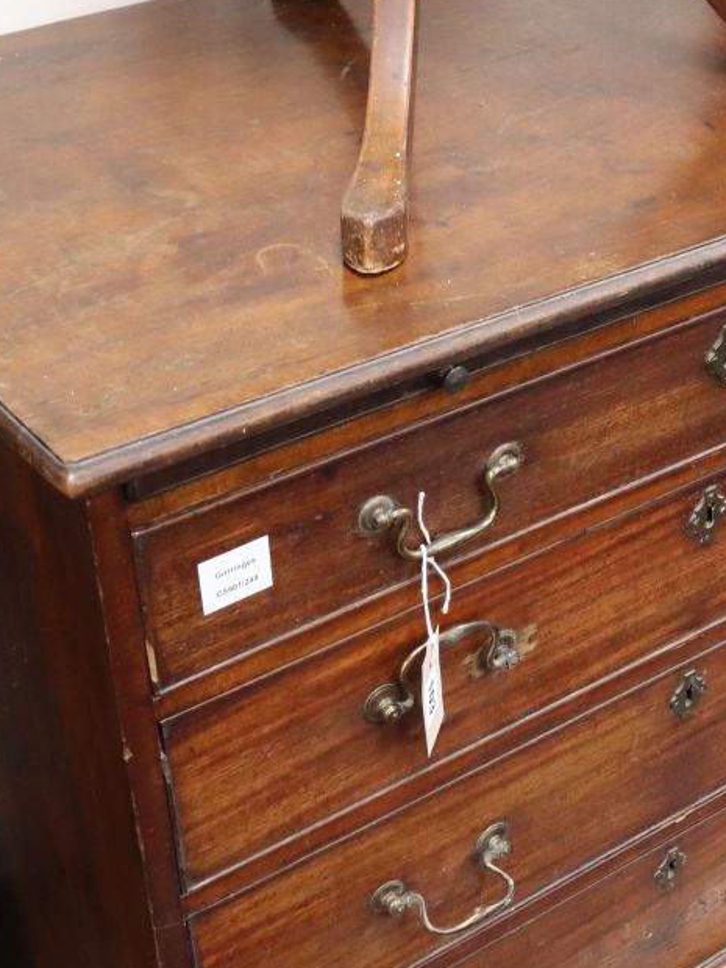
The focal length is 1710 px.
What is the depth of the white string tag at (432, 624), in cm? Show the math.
Endpoints: (424, 493), (432, 757)
Physical span ~ 17.0 cm
Span in pixels = sqrt((432 - 424)**2 + (757 - 493)**2) = 264 px
Depth = focal length * physical span / span in pixels = 1710 * 17.0 / 264 = 110.1 cm
